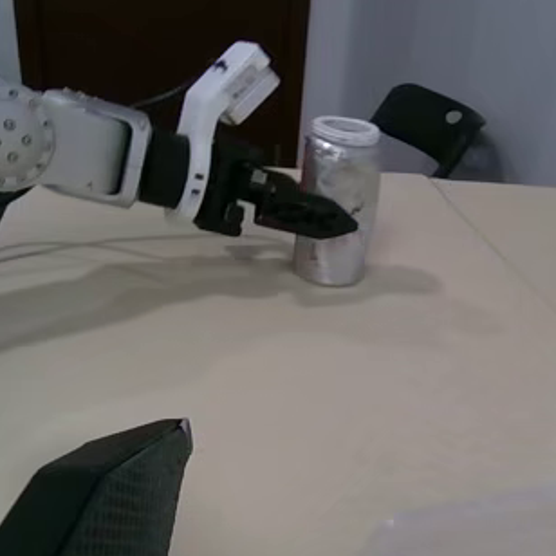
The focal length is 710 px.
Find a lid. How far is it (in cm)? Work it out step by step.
Position in the image: (343, 130)
Edge pixels: (312, 127), (380, 135)
Size in the image = √((380 - 312)² + (135 - 127)²) = 68 px
True size ≈ 4.6 cm
Distance from the camera = focal length × true size / size in the image = 710 × 4.6 / 68 = 48.0 cm
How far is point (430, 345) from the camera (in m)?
0.463
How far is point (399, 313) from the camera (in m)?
0.495
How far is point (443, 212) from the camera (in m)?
0.700
